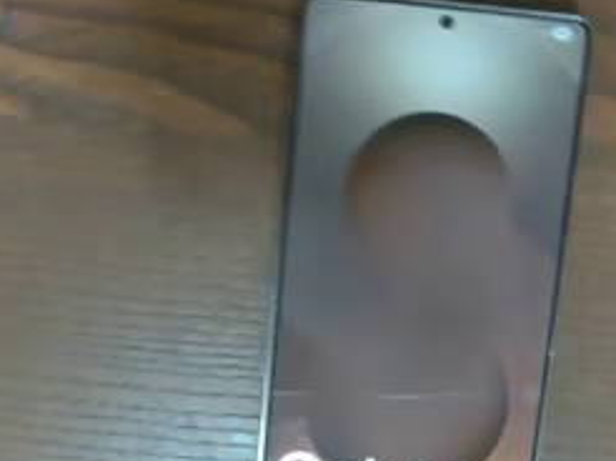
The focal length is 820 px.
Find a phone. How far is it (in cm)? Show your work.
Pixel: (441, 81)
Edge pixels: (278, 283), (555, 311)
Span in the image = sqrt((555 - 278)**2 + (311 - 283)**2) = 278 px
Actual span ~ 7.5 cm
Depth = focal length * actual span / span in the image = 820 * 7.5 / 278 = 22.1 cm
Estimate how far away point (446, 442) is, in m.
0.225
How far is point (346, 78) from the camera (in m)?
0.212
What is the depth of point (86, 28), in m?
0.217
